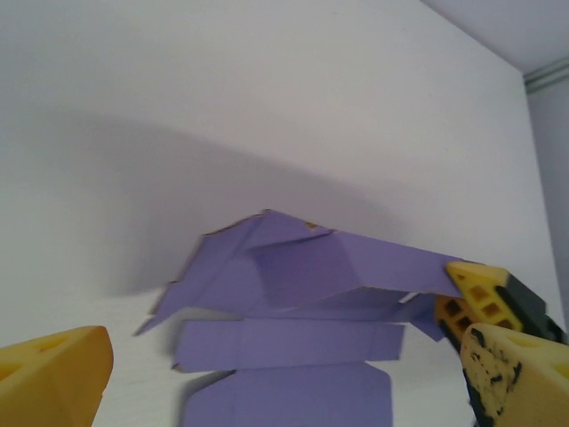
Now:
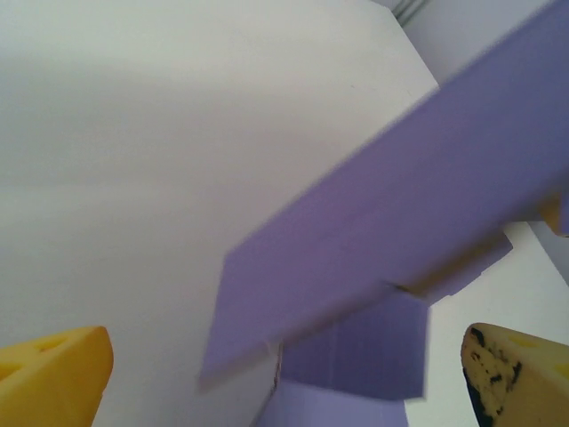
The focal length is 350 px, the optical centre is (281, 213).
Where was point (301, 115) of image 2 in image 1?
[390, 167]
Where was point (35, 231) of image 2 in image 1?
[171, 210]
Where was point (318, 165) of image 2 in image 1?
[386, 217]
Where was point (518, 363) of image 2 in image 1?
on the gripper
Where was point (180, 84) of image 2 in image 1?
[302, 117]
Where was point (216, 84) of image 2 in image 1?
[330, 123]
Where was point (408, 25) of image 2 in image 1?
[534, 94]
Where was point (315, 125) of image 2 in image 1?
[398, 180]
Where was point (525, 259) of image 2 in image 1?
hidden
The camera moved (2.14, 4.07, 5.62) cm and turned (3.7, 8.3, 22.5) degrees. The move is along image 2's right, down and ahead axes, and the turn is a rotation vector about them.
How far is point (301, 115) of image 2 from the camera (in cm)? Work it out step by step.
Match in image 1: (390, 167)
Lens distortion: small
With the camera's turn undone = (390, 167) rotated by (-3.7, -8.3, -22.5) degrees = (317, 163)
Parallax in y = 163 − 115 = 48 px
Pixels from centre = 163 − 213 = -50 px
Depth = (focal length × move down − pixels from centre × move ahead) ÷ parallax = (350 × 4.07 − (-50) × 5.62) ÷ 48 = (1424.5 − (-281)) ÷ 48 = 1705.5 ÷ 48 = 35.5 cm
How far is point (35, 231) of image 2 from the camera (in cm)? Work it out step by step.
Match in image 1: (171, 210)
Lens distortion: small
With the camera's turn undone = (171, 210) rotated by (-3.7, -8.3, -22.5) degrees = (125, 288)
Parallax in x = 125 − 35 = 90 px
Pixels from centre = 125 − 281 = -156 px
Depth = (focal length × move right − pixels from centre × move ahead) ÷ parallax = (350 × 2.14 − (-156) × 5.62) ÷ 90 = (749 − (-876.72)) ÷ 90 = 1625.72 ÷ 90 = 18.1 cm
